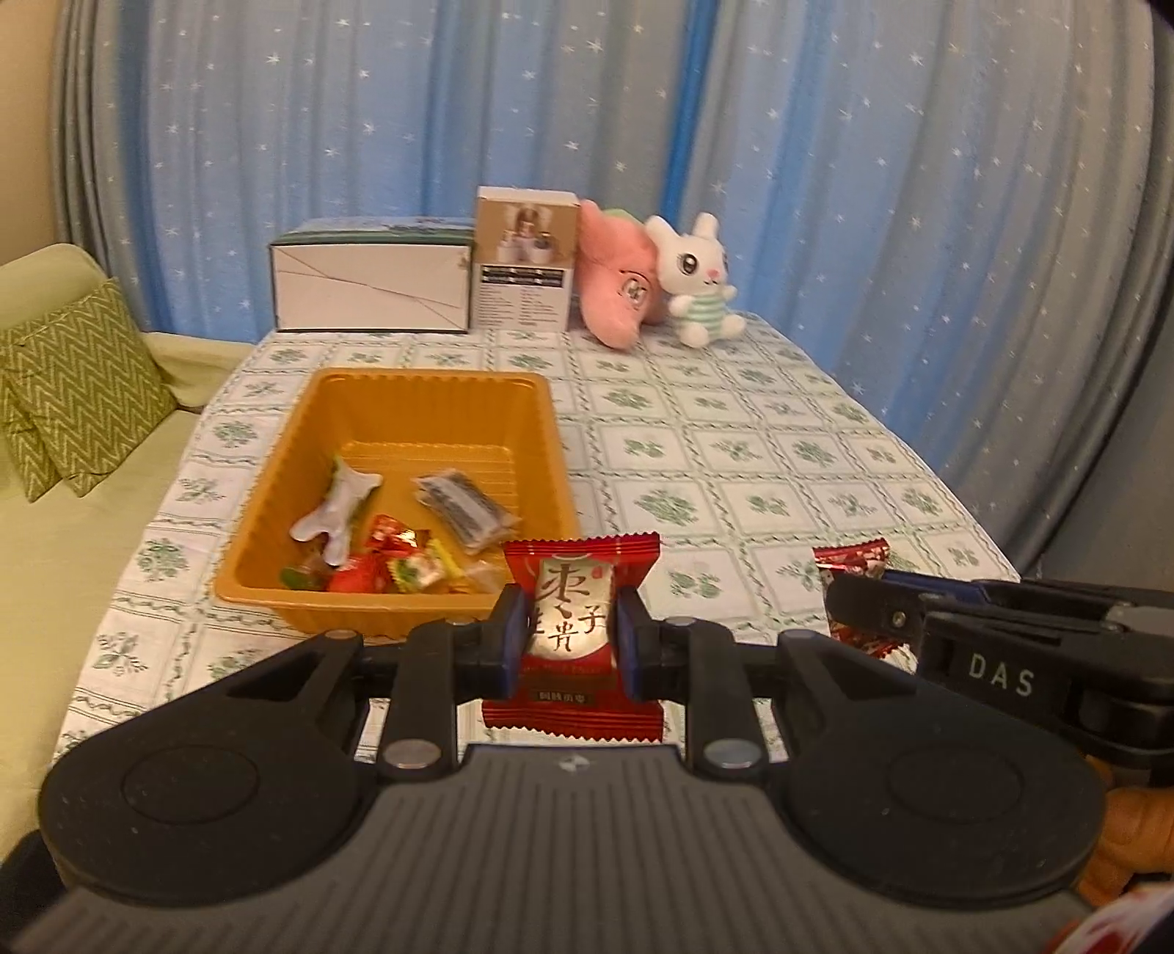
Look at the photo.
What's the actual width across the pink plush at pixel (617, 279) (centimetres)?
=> 11.4 centimetres.
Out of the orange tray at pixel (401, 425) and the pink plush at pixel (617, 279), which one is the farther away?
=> The pink plush.
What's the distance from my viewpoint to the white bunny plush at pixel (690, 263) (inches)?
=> 27.3 inches.
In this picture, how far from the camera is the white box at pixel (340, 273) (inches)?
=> 24.8 inches.
